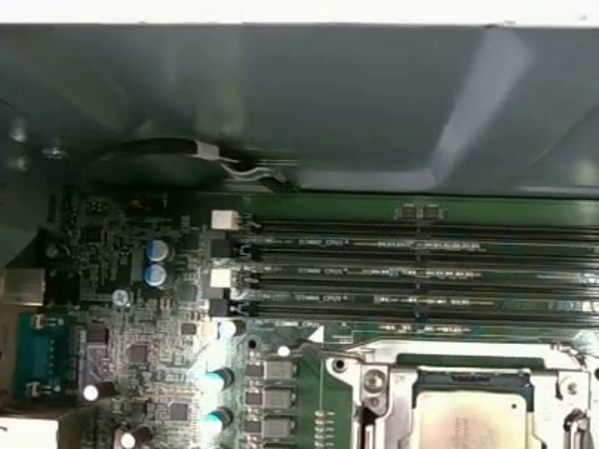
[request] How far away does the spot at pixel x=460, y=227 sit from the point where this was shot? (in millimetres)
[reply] Its depth is about 211 millimeters.
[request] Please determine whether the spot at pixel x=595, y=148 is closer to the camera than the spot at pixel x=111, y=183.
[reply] yes
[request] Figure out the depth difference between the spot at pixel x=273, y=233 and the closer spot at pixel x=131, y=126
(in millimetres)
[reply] Around 58 millimeters, I think.
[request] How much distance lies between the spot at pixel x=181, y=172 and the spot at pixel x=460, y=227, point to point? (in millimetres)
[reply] Roughly 100 millimeters.
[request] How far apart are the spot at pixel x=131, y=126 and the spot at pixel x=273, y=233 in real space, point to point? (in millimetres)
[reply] ~73 millimeters
